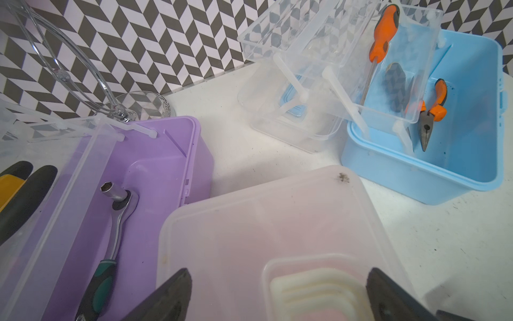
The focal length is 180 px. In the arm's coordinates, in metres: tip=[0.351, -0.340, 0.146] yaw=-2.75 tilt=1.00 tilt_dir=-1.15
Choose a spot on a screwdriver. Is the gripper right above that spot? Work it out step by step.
Screwdriver: pixel (387, 26)
Spot straight below the gripper: (272, 276)
Offset right in the image: about 0.175 m
Offset up in the image: about 0.292 m
Image right, in the arm's axes = (cos(yaw), sin(yaw)) = (cos(-2.75), sin(-2.75)) = (-0.924, -0.382)
Image up, in the arm's axes = (-sin(yaw), cos(yaw)) = (0.382, -0.924)
Move = offset right * image right + offset up * image up = 0.175 * (-0.924, -0.382) + 0.292 * (0.382, -0.924) = (-0.050, -0.337) m
New position = tip + move = (0.351, -0.340) + (-0.050, -0.337) = (0.301, -0.677) m
Length of the move = sqrt((-0.050)^2 + (-0.337)^2) = 0.341 m
Lined up (within 0.02 m)? 0.341 >= 0.02, so no
